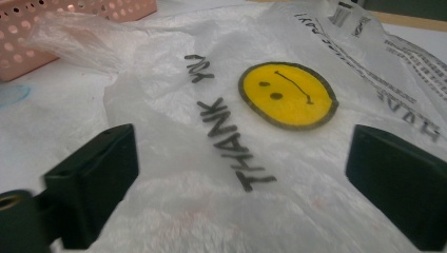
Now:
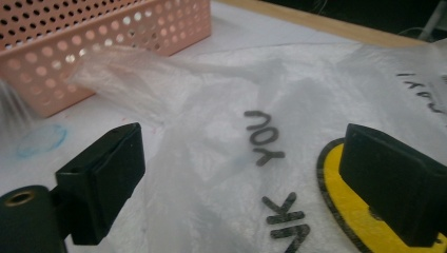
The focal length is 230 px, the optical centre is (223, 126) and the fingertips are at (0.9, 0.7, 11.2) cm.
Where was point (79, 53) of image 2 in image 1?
[34, 19]
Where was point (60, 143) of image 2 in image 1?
[25, 97]
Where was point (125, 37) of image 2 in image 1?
[76, 8]
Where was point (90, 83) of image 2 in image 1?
[47, 43]
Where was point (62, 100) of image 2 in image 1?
[22, 64]
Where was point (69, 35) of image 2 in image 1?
[22, 2]
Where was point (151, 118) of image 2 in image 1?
[108, 71]
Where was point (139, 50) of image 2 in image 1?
[90, 15]
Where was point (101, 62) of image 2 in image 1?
[56, 23]
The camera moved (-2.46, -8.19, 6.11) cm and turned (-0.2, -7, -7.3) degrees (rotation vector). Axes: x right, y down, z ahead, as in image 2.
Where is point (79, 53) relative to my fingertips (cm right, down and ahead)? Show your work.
Match in image 1: (34, 19)
Lens distortion: small
Without the rotation = (34, 19) rotated by (0.2, 7, 7.3) degrees = (90, 7)
Parallax in y = 7 - 53 = -46 px
Pixels from centre = 7 - 126 = -119 px
Depth = (focal length * move down - pixels from centre * move ahead) / parallax = (230 * (-8.19) - (-119) * 6.11) / (-46) = (-1883.7 - (-727.09)) / (-46) = -1156.61 / (-46) = 25.1 cm
Right of the camera: about -15.9 cm
Down from the camera: about -8.0 cm
From the fingertips = (right, down, depth) - fingertips = (-15.9, -8.0, 25.1) - (0.9, 0.7, 11.2) = (-16.8, -8.7, 13.9) cm
Is that point where the fingertips would close? no
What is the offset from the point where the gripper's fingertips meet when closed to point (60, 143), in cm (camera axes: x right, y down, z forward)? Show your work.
Match in image 1: (25, 97)
Lens distortion: small
Without the rotation = (25, 97) rotated by (0.2, 7, 7.3) degrees = (74, 78)
Parallax in y = 78 - 143 = -65 px
Pixels from centre = 78 - 126 = -48 px
Depth = (focal length * move down - pixels from centre * move ahead) / parallax = (230 * (-8.19) - (-48) * 6.11) / (-65) = (-1883.7 - (-293.28)) / (-65) = -1590.42 / (-65) = 24.5 cm
Right of the camera: about -17.5 cm
Down from the camera: about 1.9 cm
From the fingertips = (right, down, depth) - fingertips = (-17.5, 1.9, 24.5) - (0.9, 0.7, 11.2) = (-18.4, 1.2, 13.3) cm
Is that point where the fingertips would close? no
